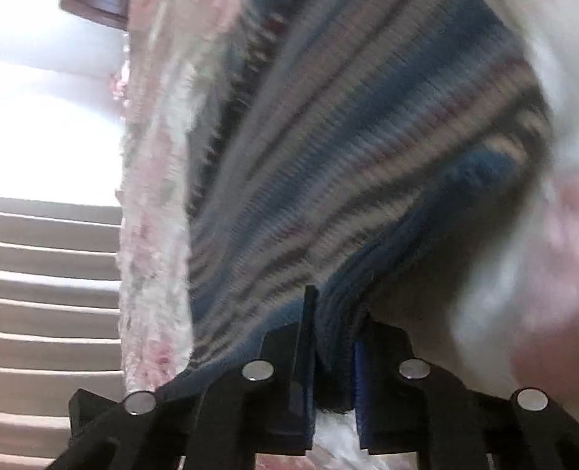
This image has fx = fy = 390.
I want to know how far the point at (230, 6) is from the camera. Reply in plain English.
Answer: Its depth is about 59.2 cm.
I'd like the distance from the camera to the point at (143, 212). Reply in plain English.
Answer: That's 98.6 cm.
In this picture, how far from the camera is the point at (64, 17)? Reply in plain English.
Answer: Approximately 172.4 cm.
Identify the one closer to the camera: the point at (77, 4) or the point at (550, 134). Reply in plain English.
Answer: The point at (550, 134), by the look of it.
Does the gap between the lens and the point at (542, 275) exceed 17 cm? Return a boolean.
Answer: False
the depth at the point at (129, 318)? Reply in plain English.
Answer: I'd estimate 102.5 cm.
